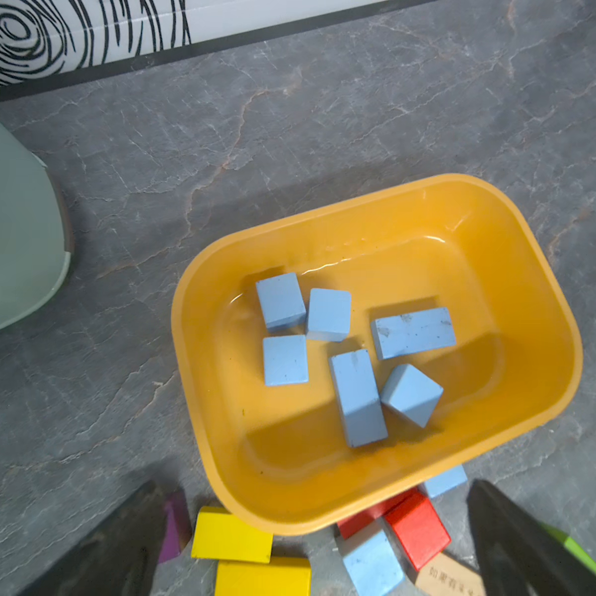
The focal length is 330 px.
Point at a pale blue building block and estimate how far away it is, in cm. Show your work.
Location: (329, 303)
Edges: (307, 313), (351, 317)
Size in the image = sqrt((351 - 307)^2 + (317 - 313)^2) = 44 px
Actual size ≈ 3.1 cm
Depth = focal length * actual size / size in the image = 330 * 3.1 / 44 = 23.2 cm
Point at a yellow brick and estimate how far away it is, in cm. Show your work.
Location: (226, 539)
Edges: (194, 531), (272, 540)
Size in the image = sqrt((272 - 194)^2 + (540 - 531)^2) = 79 px
Actual size ≈ 5.0 cm
Depth = focal length * actual size / size in the image = 330 * 5.0 / 79 = 20.9 cm
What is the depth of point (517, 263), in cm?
24.3
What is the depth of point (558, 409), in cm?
20.3
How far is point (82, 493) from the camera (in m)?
0.222
